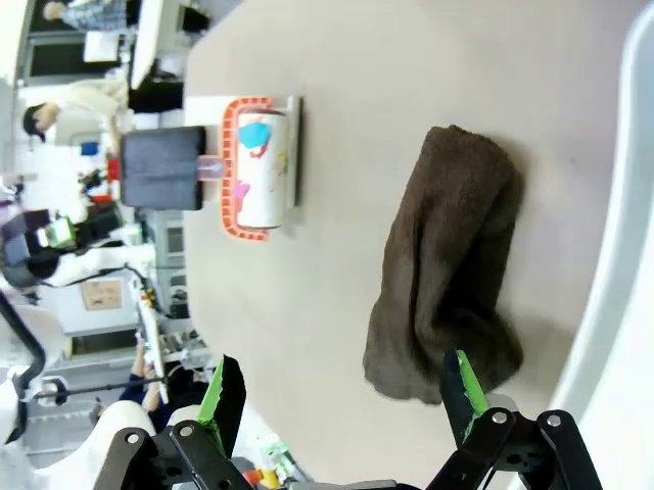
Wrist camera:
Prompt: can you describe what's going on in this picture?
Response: a gripper with black fingers and green edges is reaching over a beige table with a folded dark brown cloth on it. there's also a white roll with colourful patches by an orange-edged holder. in the background, which looks turned sideways, there are people and equipment in a busy room.

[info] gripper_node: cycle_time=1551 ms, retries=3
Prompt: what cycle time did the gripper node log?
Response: 1551 ms

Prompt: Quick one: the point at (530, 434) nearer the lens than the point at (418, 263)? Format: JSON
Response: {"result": true}

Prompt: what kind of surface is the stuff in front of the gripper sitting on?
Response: a plain beige tabletop

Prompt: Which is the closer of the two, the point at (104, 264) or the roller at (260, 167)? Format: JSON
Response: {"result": "roller at (260, 167)"}

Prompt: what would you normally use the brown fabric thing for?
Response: it looks like a small towel, so it's for wiping or drying things.

